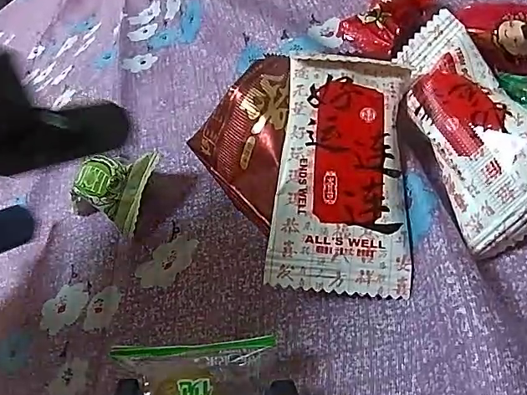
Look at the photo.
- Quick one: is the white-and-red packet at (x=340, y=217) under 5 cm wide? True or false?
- True.
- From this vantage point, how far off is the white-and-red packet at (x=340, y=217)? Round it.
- About 14 cm.
